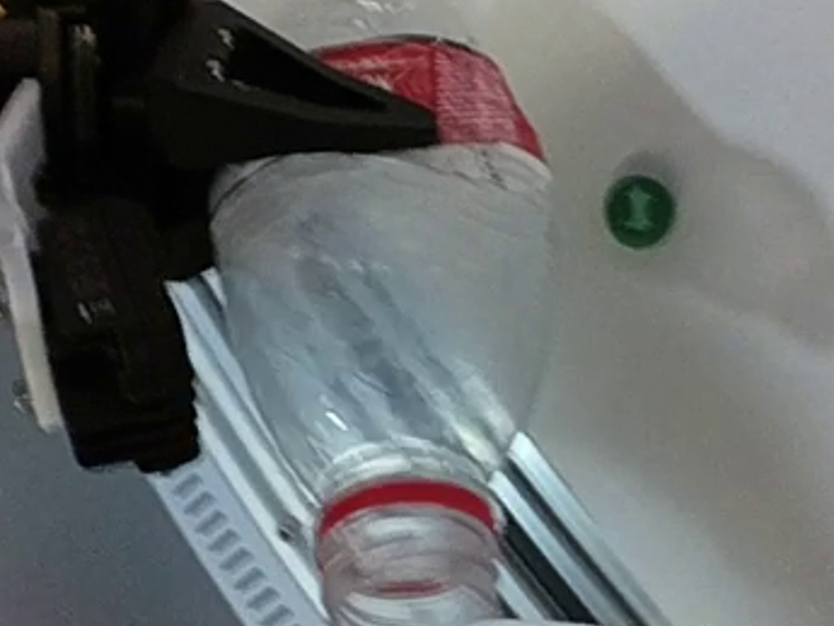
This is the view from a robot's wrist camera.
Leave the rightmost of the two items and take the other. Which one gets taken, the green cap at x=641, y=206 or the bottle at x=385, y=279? the bottle
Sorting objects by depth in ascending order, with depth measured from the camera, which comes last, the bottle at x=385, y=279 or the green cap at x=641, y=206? the green cap
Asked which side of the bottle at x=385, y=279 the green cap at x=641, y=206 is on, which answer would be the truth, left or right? right
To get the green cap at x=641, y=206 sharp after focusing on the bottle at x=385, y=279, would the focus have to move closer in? no
